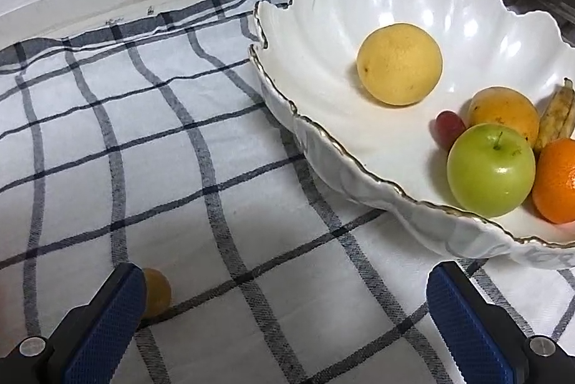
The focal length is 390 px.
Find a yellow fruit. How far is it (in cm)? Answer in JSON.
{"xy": [400, 62], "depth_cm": 22.7}
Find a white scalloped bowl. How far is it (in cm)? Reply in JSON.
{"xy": [379, 155], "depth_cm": 22.5}
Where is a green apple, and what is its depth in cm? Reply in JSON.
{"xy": [490, 163], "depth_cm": 16.8}
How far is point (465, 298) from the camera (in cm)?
8.6
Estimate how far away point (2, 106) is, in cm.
27.0
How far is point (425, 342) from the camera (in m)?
0.151
